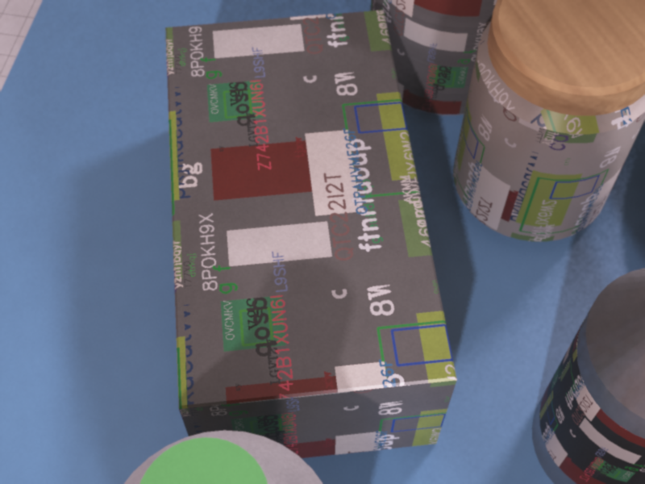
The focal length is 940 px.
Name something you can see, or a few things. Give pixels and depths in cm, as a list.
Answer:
- jar (551, 114): 33.5 cm

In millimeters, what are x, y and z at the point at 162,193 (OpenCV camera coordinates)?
(-71, -22, 419)

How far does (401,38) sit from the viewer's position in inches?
15.99

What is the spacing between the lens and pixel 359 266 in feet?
1.070

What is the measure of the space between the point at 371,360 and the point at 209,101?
124 mm

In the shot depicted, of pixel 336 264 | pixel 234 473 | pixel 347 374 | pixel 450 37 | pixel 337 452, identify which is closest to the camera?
pixel 234 473

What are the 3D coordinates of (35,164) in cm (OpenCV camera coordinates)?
(-13.0, -3.5, 42.7)

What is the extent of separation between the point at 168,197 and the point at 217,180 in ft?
0.260

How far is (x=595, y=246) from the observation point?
40.6 cm

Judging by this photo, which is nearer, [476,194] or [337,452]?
[337,452]

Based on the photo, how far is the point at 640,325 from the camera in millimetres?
271

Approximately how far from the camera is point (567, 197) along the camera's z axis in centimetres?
37.1

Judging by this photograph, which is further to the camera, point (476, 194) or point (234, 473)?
point (476, 194)

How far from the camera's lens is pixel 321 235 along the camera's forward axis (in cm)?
33.2

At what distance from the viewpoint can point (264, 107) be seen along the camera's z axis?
1.188ft

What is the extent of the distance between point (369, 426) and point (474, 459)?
50 millimetres

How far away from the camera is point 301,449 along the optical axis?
348 millimetres

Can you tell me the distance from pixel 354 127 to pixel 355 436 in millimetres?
115
